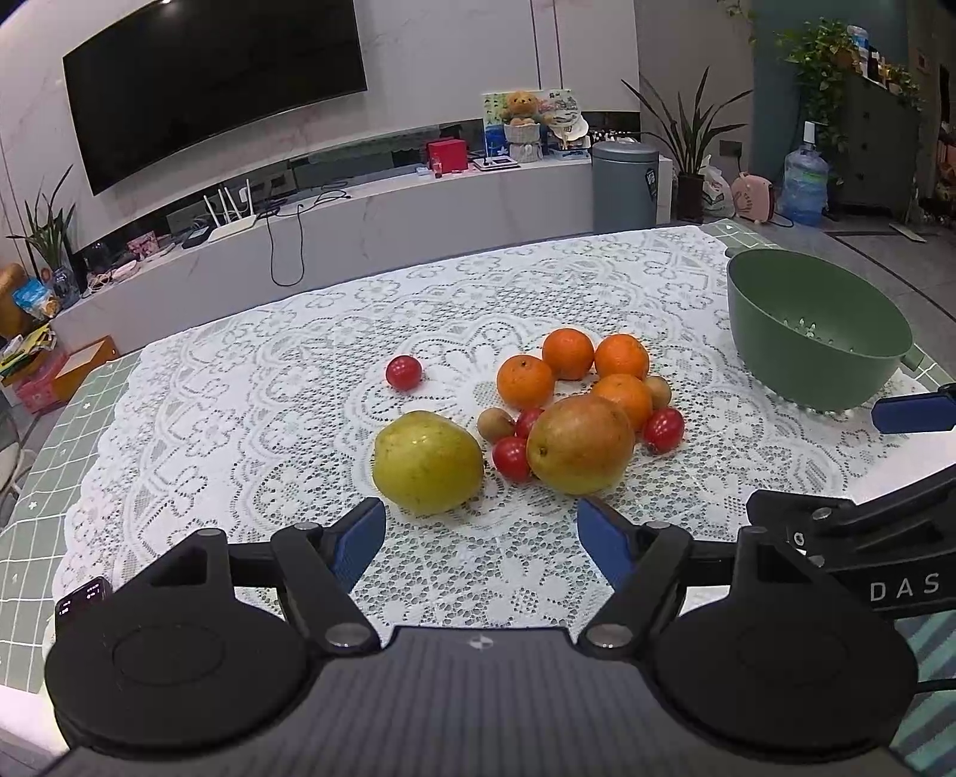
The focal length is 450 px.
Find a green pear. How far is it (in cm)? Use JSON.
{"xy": [426, 462], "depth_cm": 25.8}
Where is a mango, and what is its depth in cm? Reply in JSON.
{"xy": [581, 443], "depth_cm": 25.2}
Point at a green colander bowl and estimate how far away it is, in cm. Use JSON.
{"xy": [769, 317], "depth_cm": 28.2}
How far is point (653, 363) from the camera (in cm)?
38.4
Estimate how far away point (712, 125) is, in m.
1.735
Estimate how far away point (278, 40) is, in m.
1.091
